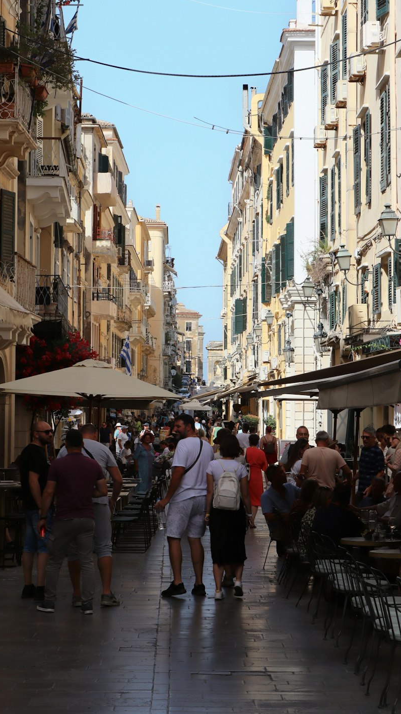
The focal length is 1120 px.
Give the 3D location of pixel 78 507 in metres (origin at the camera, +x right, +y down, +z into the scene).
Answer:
(-1.18, 1.46, 10.87)

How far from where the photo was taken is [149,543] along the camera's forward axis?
17.9m

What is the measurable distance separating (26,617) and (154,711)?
373cm

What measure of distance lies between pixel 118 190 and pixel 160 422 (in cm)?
1828

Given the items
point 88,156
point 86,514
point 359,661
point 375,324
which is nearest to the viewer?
point 359,661

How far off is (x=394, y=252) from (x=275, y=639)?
12.3m

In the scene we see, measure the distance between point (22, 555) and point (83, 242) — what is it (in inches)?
1553

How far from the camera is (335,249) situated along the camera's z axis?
30.6 meters

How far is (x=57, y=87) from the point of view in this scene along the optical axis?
77.7 ft

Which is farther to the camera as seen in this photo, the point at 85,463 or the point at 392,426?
the point at 392,426

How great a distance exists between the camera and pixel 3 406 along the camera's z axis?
23375 mm

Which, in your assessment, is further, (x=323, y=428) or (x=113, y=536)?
(x=323, y=428)

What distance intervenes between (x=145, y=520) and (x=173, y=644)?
29.0 ft

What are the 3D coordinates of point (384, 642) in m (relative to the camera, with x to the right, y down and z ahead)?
(1.58, 2.47, 9.73)

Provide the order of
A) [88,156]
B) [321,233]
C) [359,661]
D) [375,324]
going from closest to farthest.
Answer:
[359,661] < [375,324] < [321,233] < [88,156]

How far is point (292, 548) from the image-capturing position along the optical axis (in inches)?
525

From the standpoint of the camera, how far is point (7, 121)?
66.6 feet

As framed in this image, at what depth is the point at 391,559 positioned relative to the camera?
11.4m

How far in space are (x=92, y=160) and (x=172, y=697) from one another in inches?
1955

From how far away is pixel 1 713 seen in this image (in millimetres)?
7009

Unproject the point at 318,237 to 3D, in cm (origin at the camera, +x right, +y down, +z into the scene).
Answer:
(390, -395, 3711)

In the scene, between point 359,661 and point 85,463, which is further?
point 85,463

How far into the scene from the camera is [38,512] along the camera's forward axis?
12.1 m
